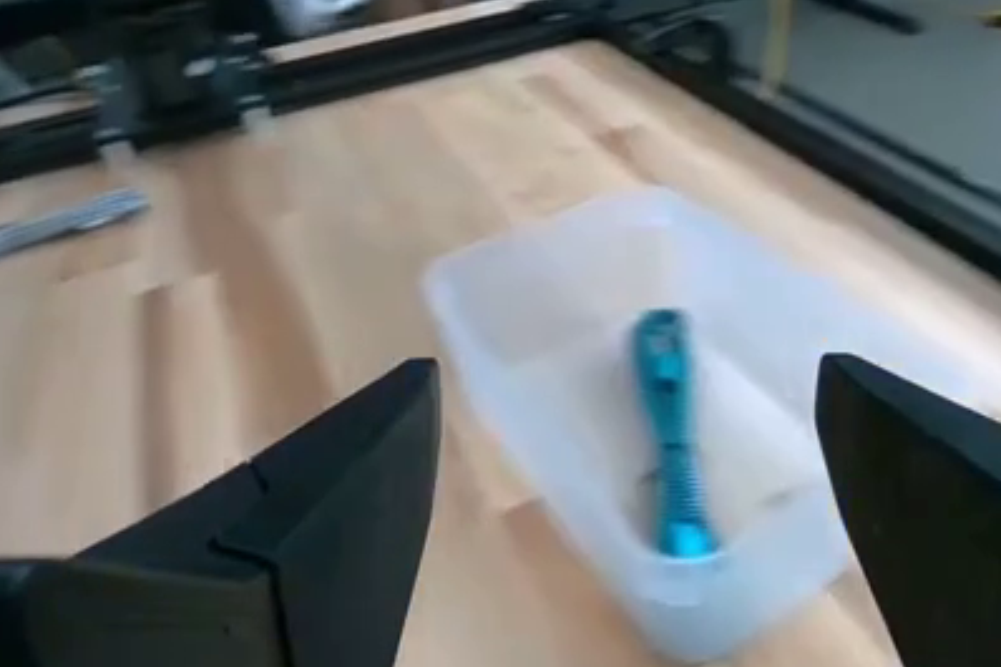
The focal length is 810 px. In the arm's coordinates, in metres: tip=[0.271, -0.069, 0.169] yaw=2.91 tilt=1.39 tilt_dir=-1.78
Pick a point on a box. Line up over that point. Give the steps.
Box: pixel (494, 298)
Where the gripper would land: below the picture
Offset right in the picture ≈ -0.054 m
Offset up in the picture ≈ 0.226 m
Picture right, in the arm's axes = (cos(yaw), sin(yaw)) = (cos(2.91), sin(2.91)) = (-0.973, 0.230)
Picture up, in the arm's axes = (-sin(yaw), cos(yaw)) = (-0.230, -0.973)
Move = offset right * picture right + offset up * picture up = -0.054 * (-0.973, 0.230) + 0.226 * (-0.230, -0.973) = (0.001, -0.232) m
New position = tip + move = (0.271, -0.069) + (0.001, -0.232) = (0.272, -0.301) m
Length of the move = sqrt(0.001^2 + (-0.232)^2) = 0.232 m
Lined up to begin with (within 0.02 m)? 0.232 >= 0.02, so no
